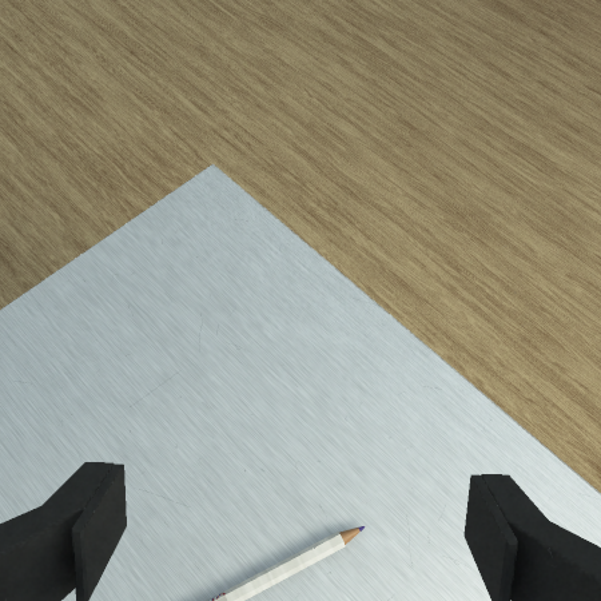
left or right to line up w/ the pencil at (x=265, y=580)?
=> Left
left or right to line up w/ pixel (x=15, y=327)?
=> Left
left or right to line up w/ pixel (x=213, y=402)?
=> Left
